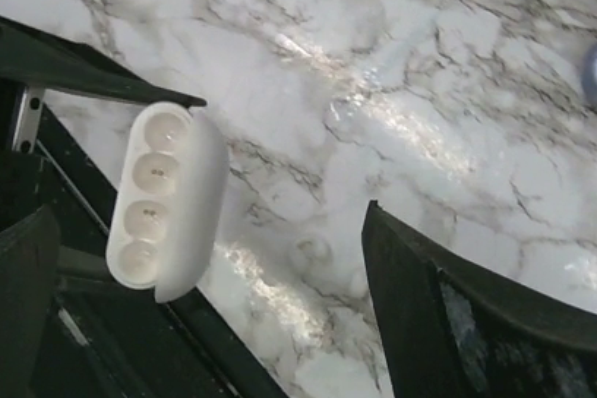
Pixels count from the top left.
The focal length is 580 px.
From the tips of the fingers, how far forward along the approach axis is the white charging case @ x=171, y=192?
About 3.7 cm.
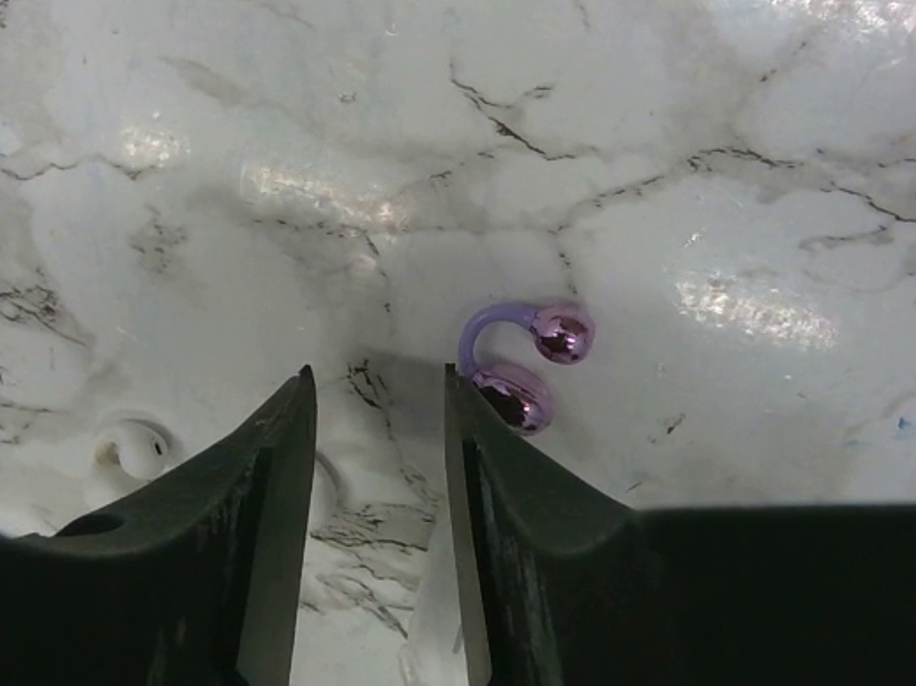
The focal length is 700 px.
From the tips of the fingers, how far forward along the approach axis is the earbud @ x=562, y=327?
About 1.1 cm.
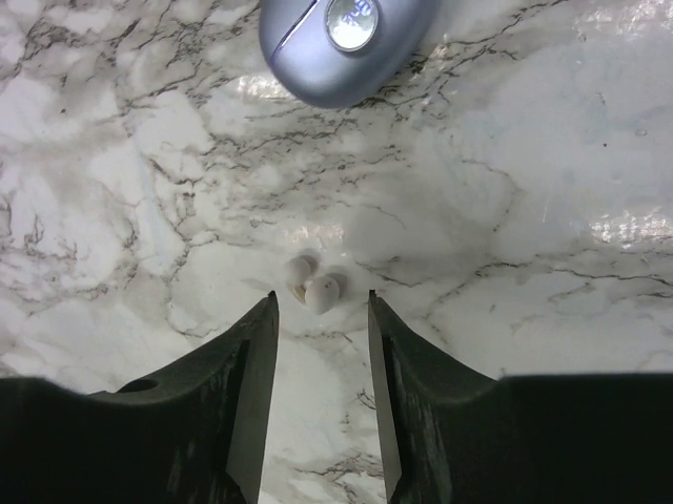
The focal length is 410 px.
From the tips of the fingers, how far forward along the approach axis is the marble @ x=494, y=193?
About 2.8 cm.
